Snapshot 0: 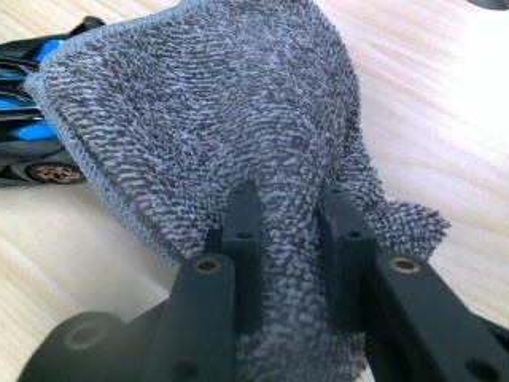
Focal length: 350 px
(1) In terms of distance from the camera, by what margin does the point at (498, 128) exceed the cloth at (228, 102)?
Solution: 0.06 metres
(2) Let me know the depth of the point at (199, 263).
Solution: 0.07 metres
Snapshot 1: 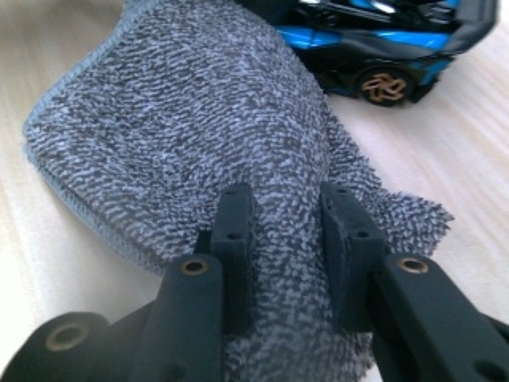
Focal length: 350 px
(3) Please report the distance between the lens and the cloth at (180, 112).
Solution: 0.11 metres
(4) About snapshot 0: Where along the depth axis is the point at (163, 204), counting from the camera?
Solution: 0.09 metres
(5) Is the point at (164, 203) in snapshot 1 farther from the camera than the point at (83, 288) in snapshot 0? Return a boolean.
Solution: false
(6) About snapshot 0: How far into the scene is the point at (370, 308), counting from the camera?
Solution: 0.07 metres
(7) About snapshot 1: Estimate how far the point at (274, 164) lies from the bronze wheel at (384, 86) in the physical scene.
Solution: 0.08 metres
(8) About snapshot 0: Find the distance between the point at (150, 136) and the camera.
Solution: 0.10 metres
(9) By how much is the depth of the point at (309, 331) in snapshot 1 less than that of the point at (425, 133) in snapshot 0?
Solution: 0.10 metres
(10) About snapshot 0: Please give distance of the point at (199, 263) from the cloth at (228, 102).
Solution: 0.06 metres
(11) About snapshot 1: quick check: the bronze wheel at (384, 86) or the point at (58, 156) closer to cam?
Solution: the point at (58, 156)
